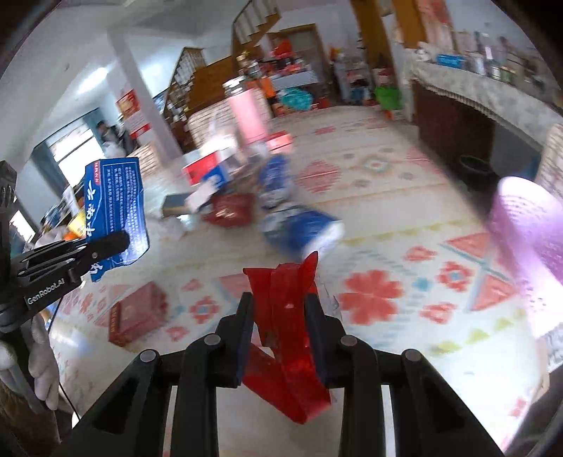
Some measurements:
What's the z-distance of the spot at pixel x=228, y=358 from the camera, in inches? Its depth is about 2.8 in.
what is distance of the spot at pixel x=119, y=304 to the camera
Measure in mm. Close to 225 mm.
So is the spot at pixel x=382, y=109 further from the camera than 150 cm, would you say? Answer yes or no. Yes.
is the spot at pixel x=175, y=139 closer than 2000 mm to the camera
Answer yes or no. No.
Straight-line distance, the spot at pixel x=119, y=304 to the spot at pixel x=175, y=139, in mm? About 3308 mm.
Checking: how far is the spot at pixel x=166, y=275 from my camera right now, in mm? About 272 mm.
